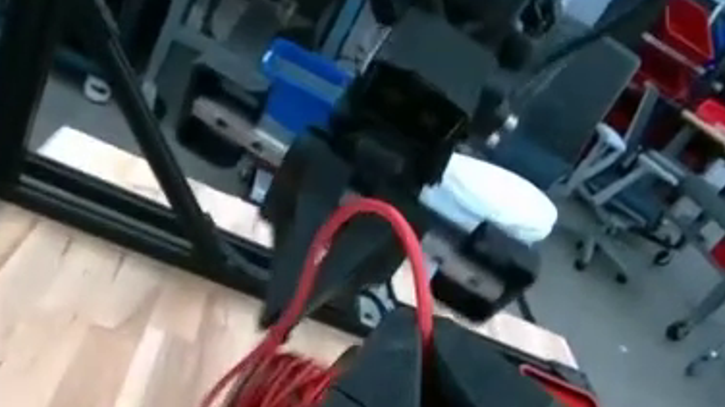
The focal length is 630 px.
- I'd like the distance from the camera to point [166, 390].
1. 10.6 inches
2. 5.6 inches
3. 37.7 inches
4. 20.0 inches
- 4
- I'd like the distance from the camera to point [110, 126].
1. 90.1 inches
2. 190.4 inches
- 1
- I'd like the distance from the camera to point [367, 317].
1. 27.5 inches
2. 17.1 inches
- 1
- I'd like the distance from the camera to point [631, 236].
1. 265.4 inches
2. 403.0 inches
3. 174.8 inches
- 3
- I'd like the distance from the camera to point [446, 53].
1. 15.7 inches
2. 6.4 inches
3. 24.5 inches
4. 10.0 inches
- 4
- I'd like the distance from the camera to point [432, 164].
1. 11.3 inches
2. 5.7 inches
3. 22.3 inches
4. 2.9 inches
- 1
